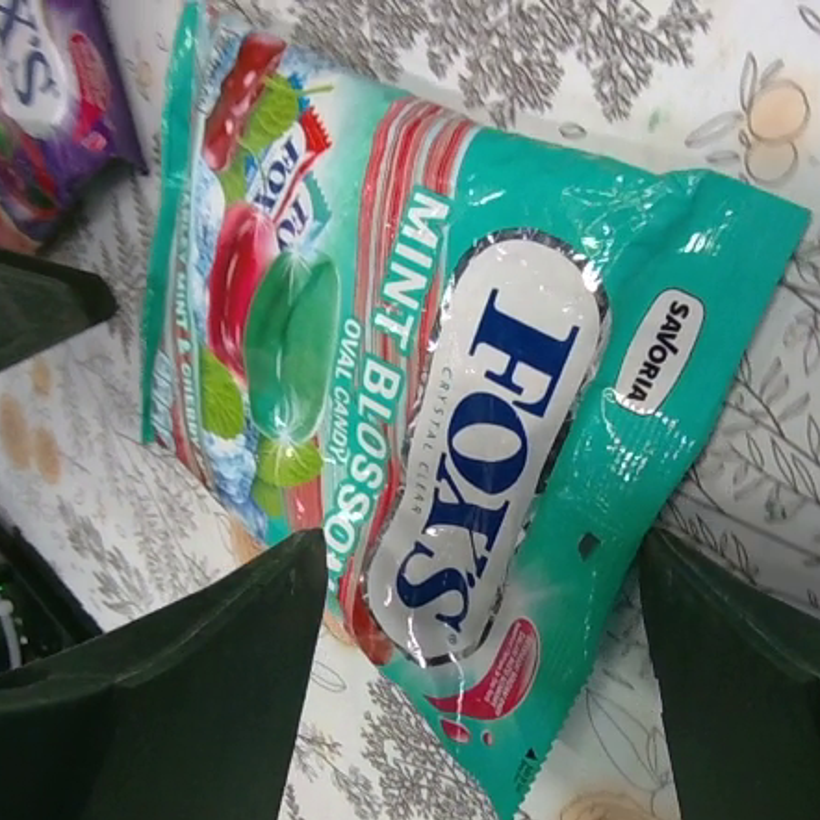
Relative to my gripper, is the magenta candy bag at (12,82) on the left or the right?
left
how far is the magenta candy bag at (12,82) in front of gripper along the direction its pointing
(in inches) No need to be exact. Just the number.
7
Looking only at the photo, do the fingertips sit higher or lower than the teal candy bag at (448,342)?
lower
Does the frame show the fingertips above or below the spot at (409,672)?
above
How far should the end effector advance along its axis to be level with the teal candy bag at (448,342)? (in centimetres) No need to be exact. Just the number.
3
